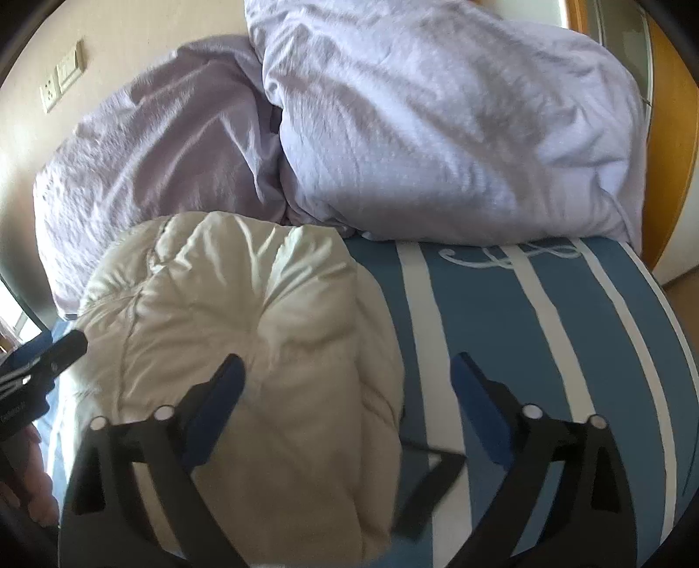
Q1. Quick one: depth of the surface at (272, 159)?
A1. 10.5 in

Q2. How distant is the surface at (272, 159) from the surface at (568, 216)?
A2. 14.4 in

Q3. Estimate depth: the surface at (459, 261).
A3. 11.2 in

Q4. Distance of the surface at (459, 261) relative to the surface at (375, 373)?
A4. 7.8 in

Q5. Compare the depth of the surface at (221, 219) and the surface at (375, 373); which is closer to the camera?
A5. the surface at (375, 373)

